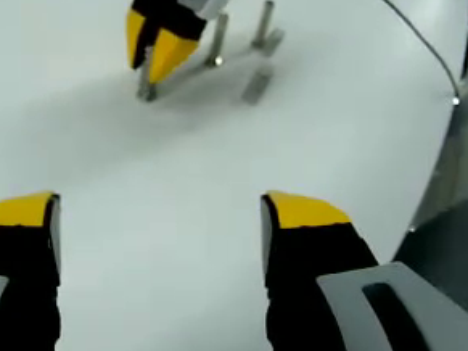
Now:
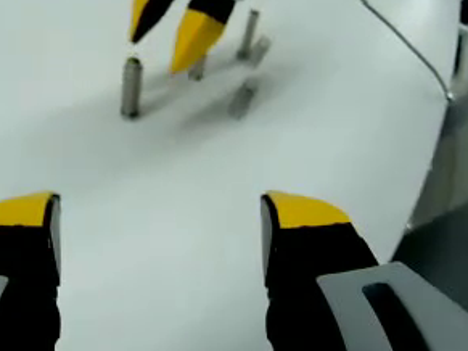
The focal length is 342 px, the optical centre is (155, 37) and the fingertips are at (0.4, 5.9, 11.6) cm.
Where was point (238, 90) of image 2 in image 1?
[252, 78]
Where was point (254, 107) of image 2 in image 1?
[267, 95]
